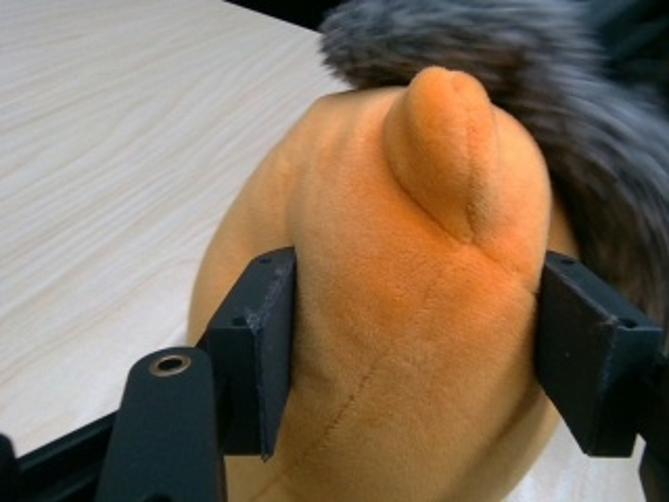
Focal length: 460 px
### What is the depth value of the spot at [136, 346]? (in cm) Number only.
19.1

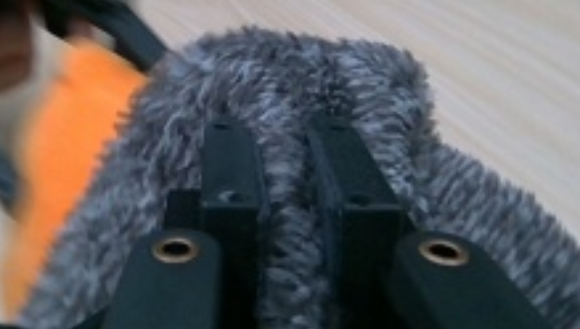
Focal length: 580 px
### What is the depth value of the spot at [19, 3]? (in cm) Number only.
21.6

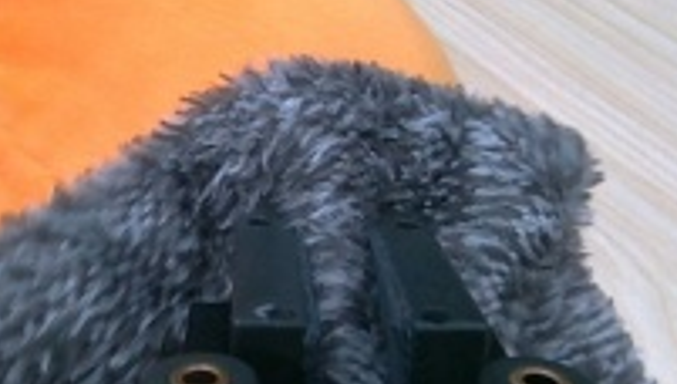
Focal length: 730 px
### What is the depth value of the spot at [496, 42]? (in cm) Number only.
29.4

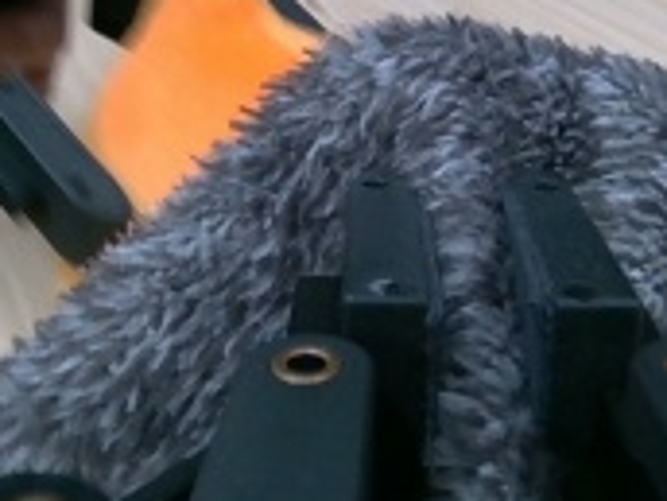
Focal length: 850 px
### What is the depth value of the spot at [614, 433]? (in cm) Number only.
7.1

